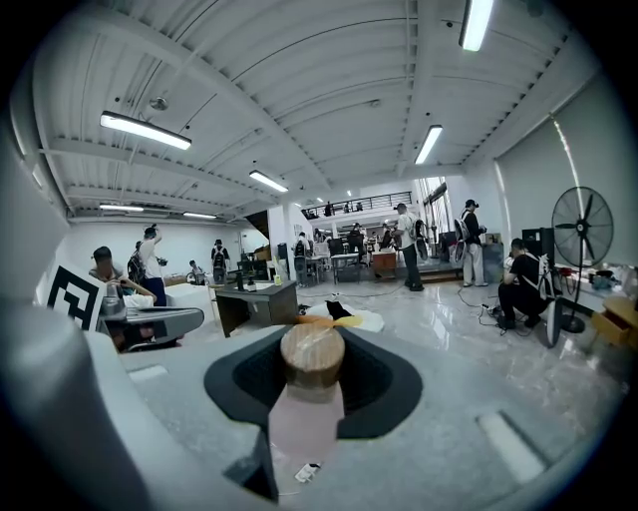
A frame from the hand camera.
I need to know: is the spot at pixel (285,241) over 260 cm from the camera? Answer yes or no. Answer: yes
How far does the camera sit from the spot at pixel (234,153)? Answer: 216.0 cm
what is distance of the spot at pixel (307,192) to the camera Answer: 433.6 cm
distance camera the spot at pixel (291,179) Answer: 357.3 cm
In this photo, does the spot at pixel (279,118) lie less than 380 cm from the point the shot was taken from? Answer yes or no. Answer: yes
